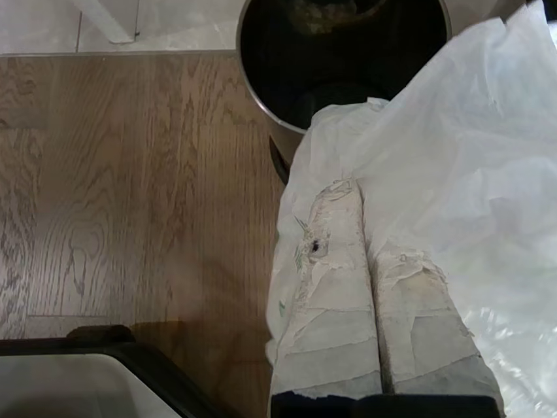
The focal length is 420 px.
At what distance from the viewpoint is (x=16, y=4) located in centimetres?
81.0

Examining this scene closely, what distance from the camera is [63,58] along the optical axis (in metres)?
0.777

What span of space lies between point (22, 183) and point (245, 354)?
46.5 cm

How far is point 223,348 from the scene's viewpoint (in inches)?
25.68

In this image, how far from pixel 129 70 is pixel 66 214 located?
26.5 cm

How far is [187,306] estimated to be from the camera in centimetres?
67.0

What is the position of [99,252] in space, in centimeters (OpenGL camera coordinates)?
(-28.5, -7.1, -70.5)

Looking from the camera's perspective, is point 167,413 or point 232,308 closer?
point 167,413

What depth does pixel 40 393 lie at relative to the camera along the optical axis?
41.8 centimetres

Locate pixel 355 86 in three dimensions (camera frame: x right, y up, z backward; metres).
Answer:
(0.109, 0.174, -0.594)

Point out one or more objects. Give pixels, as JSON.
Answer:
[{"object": "thin trash bag", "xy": [492, 198]}]

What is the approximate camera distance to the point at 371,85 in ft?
1.931

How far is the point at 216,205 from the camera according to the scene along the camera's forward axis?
69.2 cm

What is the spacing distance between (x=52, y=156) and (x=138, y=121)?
15.3 cm

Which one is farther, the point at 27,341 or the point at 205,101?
the point at 205,101

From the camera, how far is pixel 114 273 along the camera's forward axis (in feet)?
2.280

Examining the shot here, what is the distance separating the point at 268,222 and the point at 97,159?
305mm

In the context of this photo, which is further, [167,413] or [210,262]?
[210,262]
